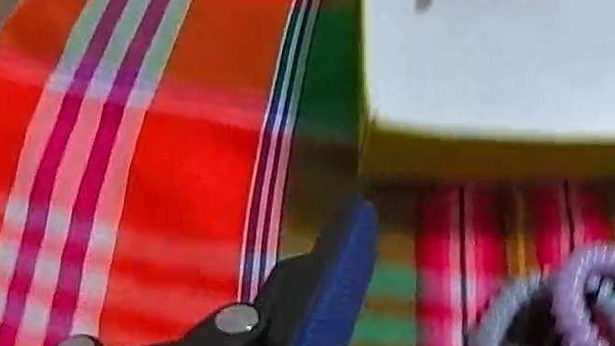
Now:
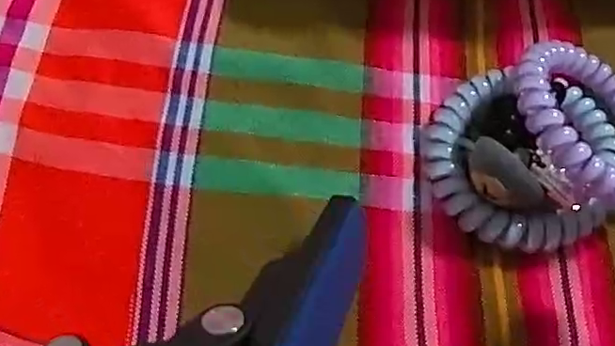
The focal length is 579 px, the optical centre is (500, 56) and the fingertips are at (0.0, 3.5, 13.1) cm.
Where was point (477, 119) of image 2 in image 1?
[518, 327]
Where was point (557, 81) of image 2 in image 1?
[590, 284]
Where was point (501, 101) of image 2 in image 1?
[541, 308]
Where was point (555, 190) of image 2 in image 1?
out of view
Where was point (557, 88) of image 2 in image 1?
[589, 295]
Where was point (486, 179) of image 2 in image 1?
out of view
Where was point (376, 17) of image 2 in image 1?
[424, 222]
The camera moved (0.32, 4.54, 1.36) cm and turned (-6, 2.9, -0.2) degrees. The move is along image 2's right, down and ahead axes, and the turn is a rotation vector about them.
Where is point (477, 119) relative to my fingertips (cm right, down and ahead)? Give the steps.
Same point in image 1: (518, 327)
Lens distortion: too large to triangulate
Depth ≈ 15.0 cm
Right of the camera = (x − centre x) × depth / focal length = (477 − 500) × 15.0 / 579 = -0.6 cm
Down from the camera = (y − centre y) × depth / focal length = (119 − 56) × 15.0 / 579 = 1.6 cm
Offset = (right, down, depth) − fingertips = (-0.6, 1.6, 15.0) − (0.0, 3.5, 13.1) = (-0.6, -1.9, 1.9) cm
Between the fingers? no
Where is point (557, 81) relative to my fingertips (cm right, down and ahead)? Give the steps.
Same point in image 1: (590, 284)
Lens distortion: too large to triangulate
Depth ≈ 16.3 cm
Right of the camera = (x − centre x) × depth / focal length = (557 − 500) × 16.3 / 579 = 1.6 cm
Down from the camera = (y − centre y) × depth / focal length = (81 − 56) × 16.3 / 579 = 0.7 cm
Offset = (right, down, depth) − fingertips = (1.6, 0.7, 16.3) − (0.0, 3.5, 13.1) = (1.6, -2.8, 3.2) cm
Between the fingers? no
